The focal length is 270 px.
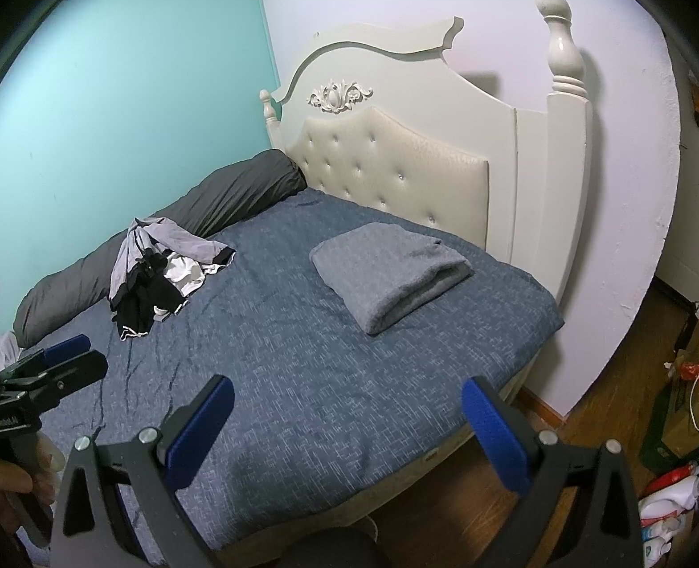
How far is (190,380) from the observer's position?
457mm

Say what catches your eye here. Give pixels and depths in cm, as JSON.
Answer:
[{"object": "blue bedspread", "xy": [295, 386], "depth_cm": 39.5}, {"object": "folded grey garment", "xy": [388, 276], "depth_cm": 46.1}, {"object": "dark grey bolster", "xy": [224, 194], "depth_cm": 101.9}, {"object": "cream tufted headboard", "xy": [393, 158], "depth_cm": 64.4}]

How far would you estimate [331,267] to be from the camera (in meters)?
0.58

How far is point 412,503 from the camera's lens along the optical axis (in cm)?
61.7

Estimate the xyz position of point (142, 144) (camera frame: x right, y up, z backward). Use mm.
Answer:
(-996, 691, -903)

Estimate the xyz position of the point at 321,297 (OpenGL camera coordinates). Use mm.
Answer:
(-57, -27, -554)

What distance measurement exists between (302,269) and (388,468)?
50.7cm

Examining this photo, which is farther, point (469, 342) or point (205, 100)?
point (205, 100)

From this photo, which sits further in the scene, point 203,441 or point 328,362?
point 328,362

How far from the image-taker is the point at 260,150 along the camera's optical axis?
1301 mm

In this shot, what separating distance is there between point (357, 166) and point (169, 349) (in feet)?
2.42

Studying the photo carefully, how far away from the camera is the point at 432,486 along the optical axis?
64.8 centimetres

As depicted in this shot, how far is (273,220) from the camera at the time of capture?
3.327 ft

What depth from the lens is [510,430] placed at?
0.215ft

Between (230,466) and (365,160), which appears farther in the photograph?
(365,160)

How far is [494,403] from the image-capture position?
8.0 centimetres

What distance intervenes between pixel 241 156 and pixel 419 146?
3.504 ft

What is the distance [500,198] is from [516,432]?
20.29 inches
